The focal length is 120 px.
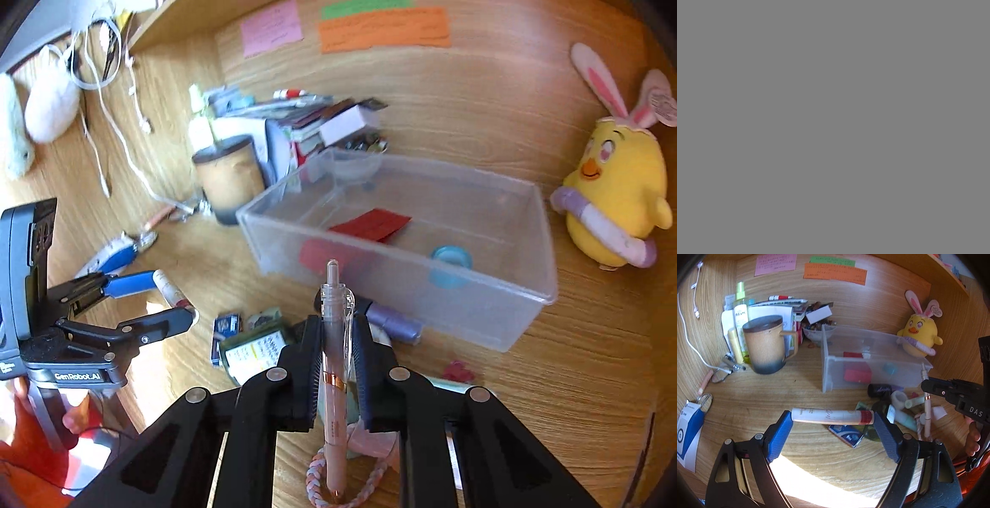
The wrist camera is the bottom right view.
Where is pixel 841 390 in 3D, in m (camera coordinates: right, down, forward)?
(0.016, 0.019, 0.235)

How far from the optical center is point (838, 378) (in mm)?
210

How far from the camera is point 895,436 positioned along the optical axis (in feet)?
0.23

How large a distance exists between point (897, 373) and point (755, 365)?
0.981 ft

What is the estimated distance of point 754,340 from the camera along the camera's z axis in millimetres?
177

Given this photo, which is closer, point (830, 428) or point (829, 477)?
point (829, 477)

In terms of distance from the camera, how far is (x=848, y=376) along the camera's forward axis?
0.689 ft

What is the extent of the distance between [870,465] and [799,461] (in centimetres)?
9.7

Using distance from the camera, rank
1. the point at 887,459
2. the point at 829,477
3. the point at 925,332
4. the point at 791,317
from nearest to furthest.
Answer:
the point at 829,477 → the point at 887,459 → the point at 791,317 → the point at 925,332

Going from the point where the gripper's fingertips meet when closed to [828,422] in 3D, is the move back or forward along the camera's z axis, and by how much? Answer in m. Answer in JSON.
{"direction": "back", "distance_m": 0.021}

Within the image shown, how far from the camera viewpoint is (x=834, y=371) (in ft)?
0.65

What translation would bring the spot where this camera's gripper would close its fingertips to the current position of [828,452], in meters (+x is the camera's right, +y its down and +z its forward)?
(-0.007, 0.065, 0.014)

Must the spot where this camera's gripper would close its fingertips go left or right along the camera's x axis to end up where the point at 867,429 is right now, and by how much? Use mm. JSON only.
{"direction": "right", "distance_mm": 47}

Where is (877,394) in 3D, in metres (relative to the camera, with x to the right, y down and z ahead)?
(0.082, 0.027, 0.213)

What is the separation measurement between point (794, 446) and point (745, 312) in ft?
0.94

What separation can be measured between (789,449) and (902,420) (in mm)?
188

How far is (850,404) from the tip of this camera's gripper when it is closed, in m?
0.09

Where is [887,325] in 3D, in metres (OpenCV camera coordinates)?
(0.228, -0.229, 0.430)

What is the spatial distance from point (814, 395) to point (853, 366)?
3.48 inches

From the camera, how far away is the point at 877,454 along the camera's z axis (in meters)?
0.14

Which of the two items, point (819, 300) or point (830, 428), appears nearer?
point (830, 428)

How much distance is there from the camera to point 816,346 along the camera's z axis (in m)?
0.35

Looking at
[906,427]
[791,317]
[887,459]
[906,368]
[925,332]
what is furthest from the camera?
[925,332]

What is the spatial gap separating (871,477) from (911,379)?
225 mm

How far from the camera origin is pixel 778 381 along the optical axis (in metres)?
0.23

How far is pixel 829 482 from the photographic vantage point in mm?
112

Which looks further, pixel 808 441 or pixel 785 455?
pixel 808 441
